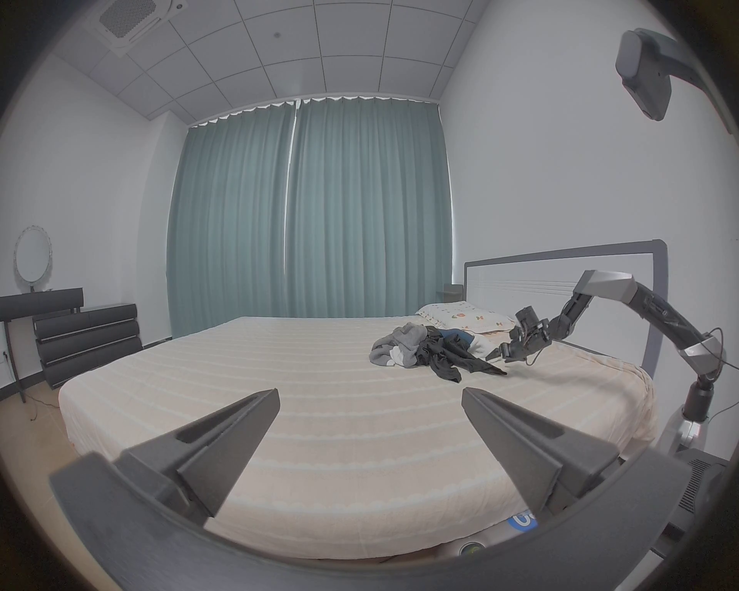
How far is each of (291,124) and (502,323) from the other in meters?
2.752

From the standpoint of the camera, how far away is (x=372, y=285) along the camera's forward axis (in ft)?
6.338

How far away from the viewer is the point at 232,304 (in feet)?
6.121

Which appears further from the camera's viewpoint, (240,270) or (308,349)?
(240,270)

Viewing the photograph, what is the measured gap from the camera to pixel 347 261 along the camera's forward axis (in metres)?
1.900

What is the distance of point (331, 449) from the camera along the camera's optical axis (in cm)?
31.0

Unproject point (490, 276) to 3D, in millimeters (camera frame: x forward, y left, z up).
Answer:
(1283, -870, 134)

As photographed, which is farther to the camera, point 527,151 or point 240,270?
point 240,270

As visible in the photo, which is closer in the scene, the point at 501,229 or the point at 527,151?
the point at 527,151

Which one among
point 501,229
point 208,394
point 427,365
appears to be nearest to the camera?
point 208,394

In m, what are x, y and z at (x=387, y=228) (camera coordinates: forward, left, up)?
(1.897, -0.182, 0.648)

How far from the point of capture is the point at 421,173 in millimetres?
1868

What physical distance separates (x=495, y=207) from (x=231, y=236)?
241.6cm

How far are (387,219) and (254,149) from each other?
1.717 metres

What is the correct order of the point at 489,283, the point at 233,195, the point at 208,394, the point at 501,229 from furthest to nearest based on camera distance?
the point at 233,195
the point at 489,283
the point at 501,229
the point at 208,394

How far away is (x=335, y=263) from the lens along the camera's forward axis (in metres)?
1.895

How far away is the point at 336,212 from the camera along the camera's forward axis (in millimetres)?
1854

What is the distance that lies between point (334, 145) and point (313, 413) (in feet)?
7.593

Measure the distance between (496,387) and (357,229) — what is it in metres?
1.728

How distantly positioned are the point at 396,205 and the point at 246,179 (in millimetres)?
1634

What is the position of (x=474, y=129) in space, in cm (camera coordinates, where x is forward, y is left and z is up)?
(125.4, -90.0, 140.2)

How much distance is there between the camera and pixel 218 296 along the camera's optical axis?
1848 mm

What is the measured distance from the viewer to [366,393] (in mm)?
516
